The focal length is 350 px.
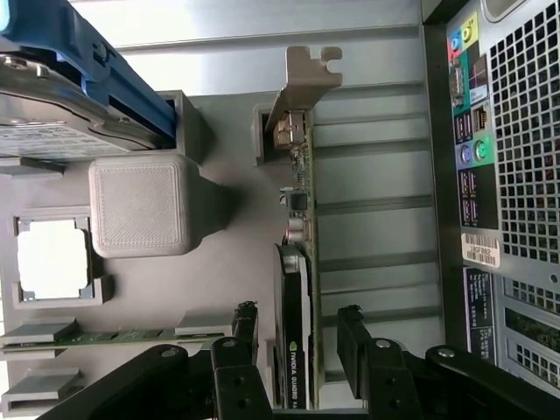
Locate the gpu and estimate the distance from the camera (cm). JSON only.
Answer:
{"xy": [302, 220], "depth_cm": 16.4}

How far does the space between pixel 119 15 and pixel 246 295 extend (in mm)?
212

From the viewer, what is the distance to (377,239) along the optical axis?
9.49 inches

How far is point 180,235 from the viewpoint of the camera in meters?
0.094

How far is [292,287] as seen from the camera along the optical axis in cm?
15.9

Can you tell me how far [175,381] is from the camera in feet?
0.304

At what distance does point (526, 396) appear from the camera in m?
0.078

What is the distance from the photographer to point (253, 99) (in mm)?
234

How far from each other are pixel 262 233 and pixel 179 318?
82 millimetres

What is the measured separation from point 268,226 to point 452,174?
12.6cm

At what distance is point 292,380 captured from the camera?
16.3 cm

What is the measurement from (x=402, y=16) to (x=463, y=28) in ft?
0.160

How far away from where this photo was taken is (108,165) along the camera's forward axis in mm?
94

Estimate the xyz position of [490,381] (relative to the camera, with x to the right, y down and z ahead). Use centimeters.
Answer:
(5.2, 4.1, 8.4)

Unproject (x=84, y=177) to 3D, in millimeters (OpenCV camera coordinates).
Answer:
(-130, -25, 229)

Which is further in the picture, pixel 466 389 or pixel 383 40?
pixel 383 40

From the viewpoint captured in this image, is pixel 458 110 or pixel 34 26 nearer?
pixel 34 26

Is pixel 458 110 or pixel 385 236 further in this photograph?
pixel 385 236
